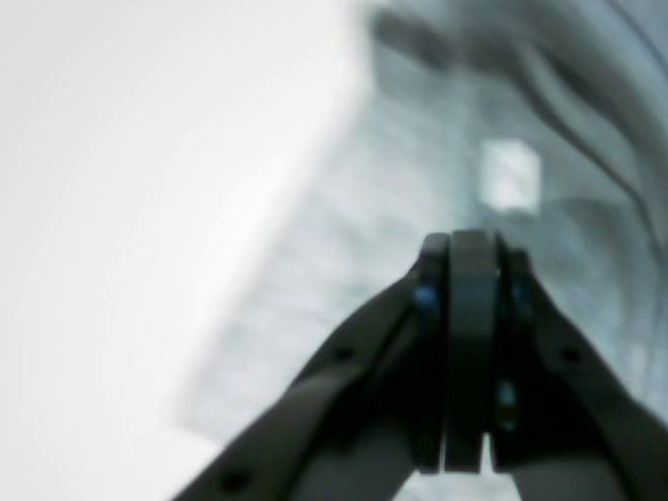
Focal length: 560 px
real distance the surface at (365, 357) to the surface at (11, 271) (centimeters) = 19
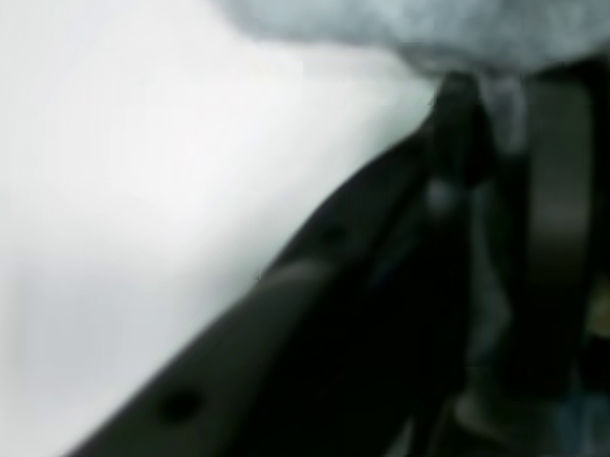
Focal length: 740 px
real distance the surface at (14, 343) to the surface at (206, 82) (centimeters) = 6
